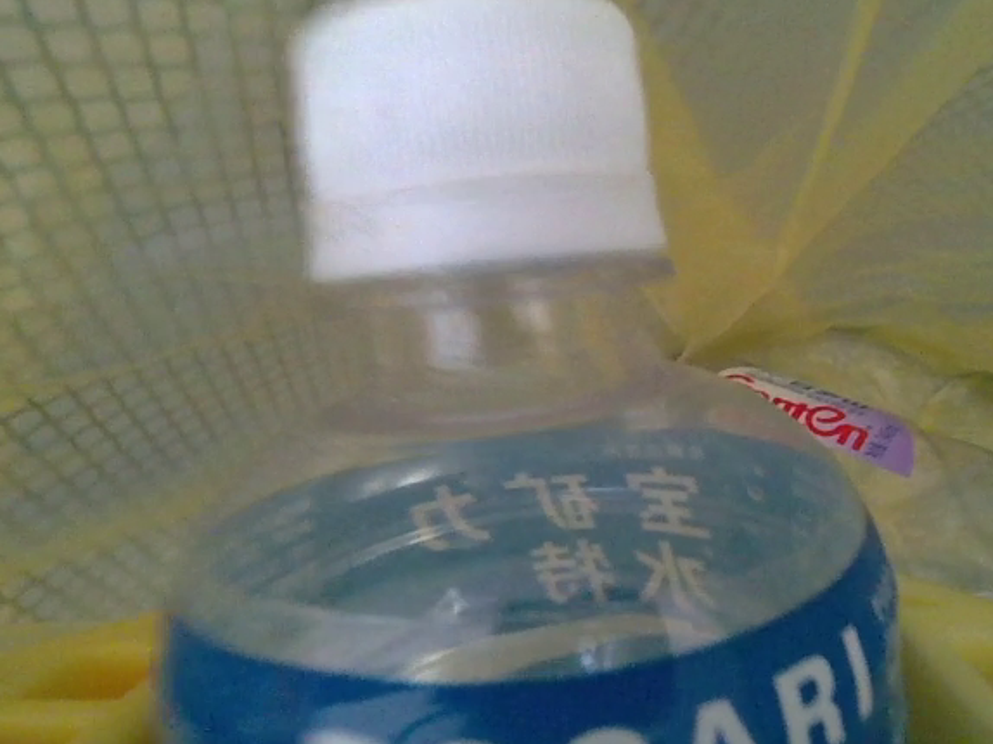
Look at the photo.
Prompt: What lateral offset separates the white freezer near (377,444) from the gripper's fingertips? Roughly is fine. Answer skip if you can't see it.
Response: skip

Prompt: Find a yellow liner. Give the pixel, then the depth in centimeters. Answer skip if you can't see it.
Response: (969,135), 9 cm

